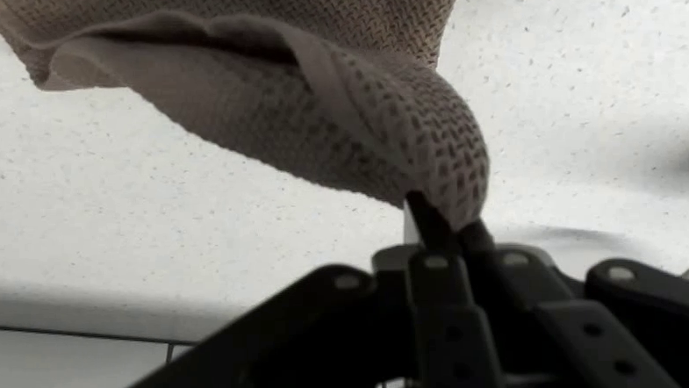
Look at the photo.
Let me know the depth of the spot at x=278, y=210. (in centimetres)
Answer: Roughly 43.6 cm.
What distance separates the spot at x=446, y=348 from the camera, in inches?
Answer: 3.7 in from the camera.
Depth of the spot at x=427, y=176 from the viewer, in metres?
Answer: Maybe 0.154 m.
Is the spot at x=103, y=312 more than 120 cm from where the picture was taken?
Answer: No
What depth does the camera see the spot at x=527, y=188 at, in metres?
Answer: It's about 0.423 m away.
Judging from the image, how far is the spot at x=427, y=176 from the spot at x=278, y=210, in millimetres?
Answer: I'd say 289 mm.
